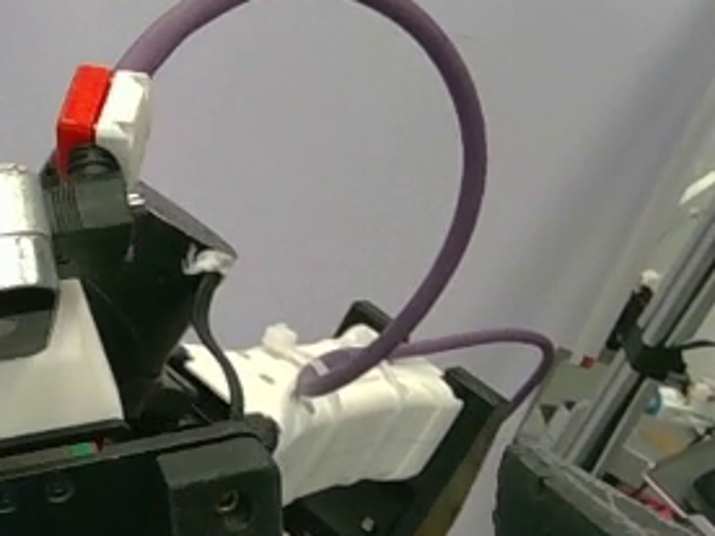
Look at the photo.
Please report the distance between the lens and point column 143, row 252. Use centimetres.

27.2cm

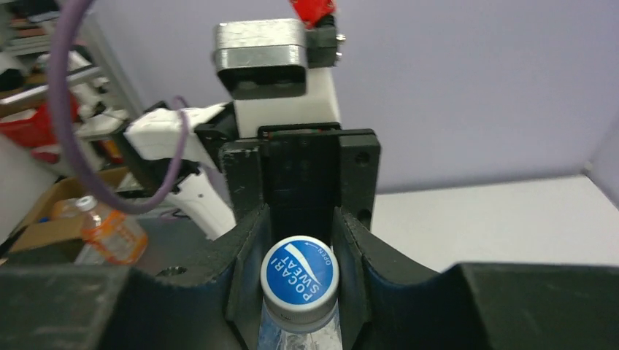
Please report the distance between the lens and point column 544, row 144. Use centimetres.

73.8cm

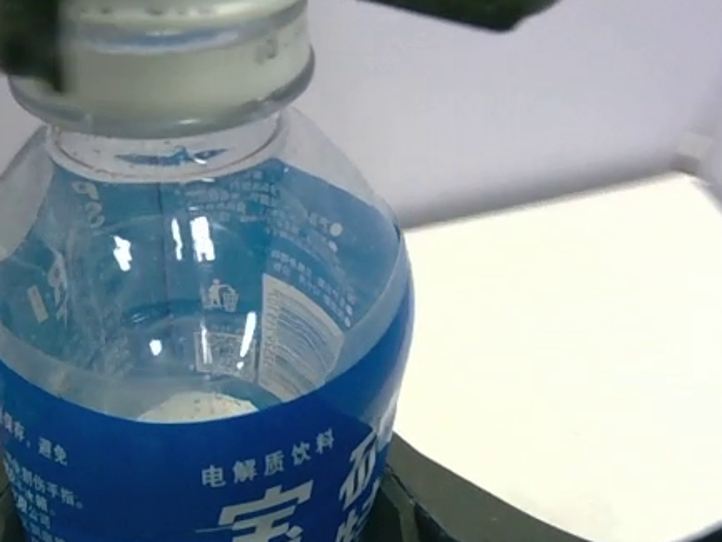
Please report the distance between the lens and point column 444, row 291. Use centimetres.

81.3cm

